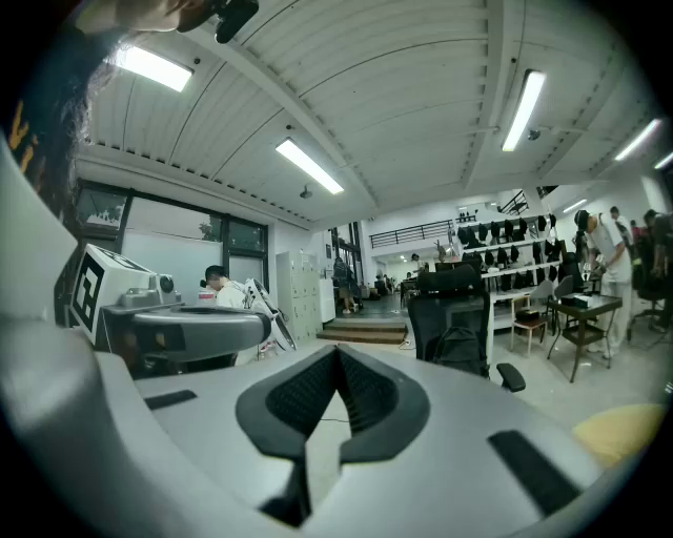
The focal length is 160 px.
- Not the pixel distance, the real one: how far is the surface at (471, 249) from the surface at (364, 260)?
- The distance is about 3920mm.
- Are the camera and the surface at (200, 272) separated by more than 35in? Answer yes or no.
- yes
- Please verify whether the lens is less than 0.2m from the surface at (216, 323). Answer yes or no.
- yes
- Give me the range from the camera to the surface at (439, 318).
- It's 882mm away.
